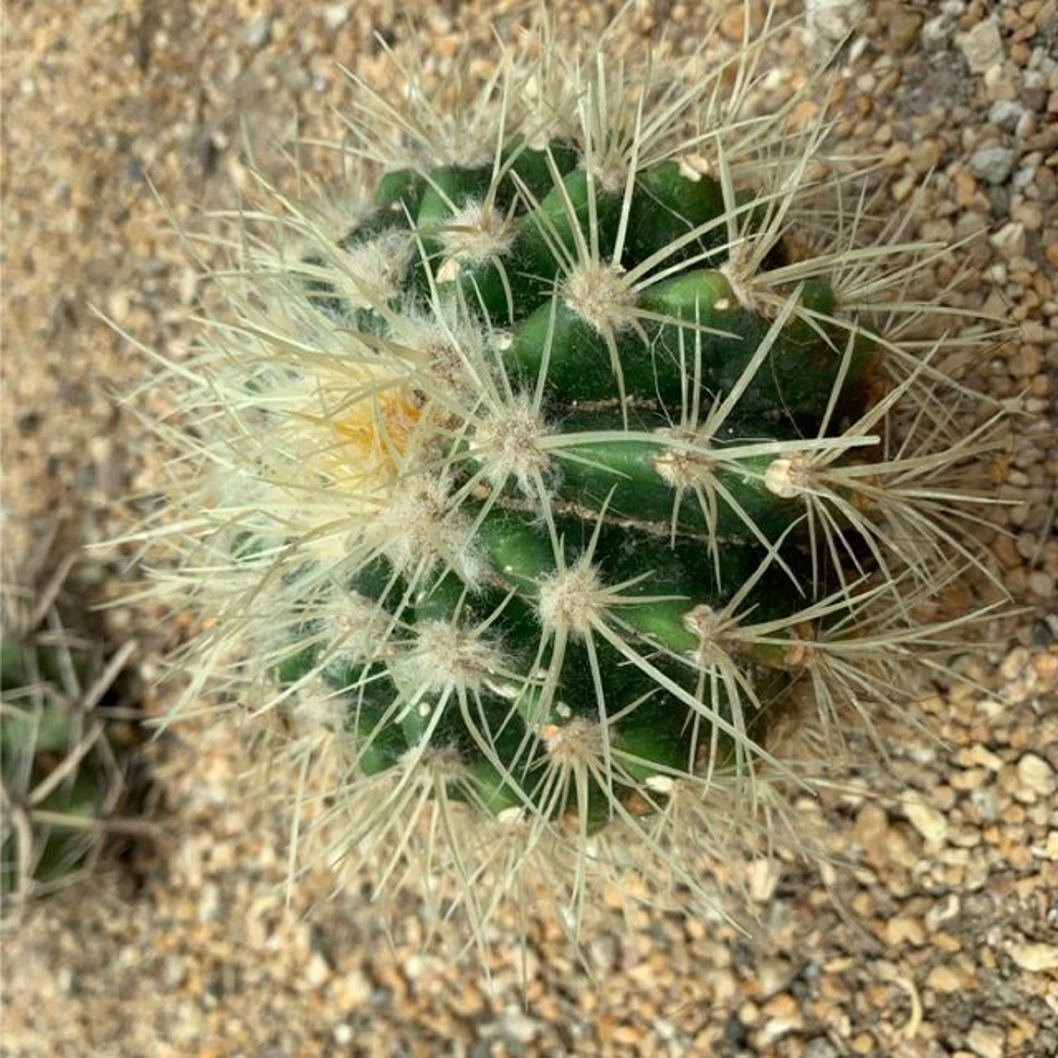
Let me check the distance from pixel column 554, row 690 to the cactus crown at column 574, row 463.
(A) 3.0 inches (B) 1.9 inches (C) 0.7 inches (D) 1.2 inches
B
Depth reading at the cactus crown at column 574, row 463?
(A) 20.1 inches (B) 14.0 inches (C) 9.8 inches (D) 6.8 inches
B
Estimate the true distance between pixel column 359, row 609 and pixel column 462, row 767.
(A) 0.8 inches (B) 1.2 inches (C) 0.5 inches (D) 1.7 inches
D
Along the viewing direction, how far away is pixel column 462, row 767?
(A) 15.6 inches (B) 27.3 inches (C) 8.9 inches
A
